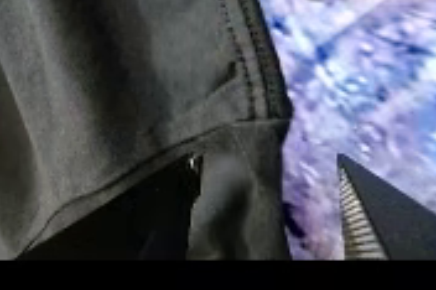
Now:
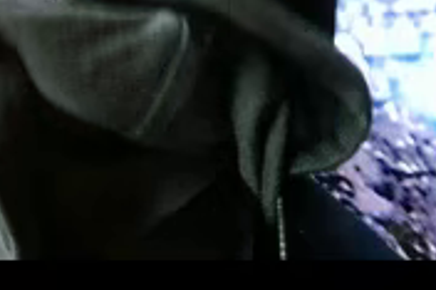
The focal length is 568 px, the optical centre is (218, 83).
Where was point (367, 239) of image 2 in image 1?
on the gripper
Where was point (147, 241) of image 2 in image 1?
on the gripper
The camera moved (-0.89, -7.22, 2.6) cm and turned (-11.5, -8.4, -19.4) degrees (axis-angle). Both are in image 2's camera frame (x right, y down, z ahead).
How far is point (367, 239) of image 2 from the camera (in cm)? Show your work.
Same point in image 1: it moves with the camera, so can't triangulate
Estimated depth ≈ 11.2 cm
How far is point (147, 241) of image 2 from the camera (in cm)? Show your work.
Same point in image 1: it moves with the camera, so can't triangulate
Estimated depth ≈ 10.9 cm
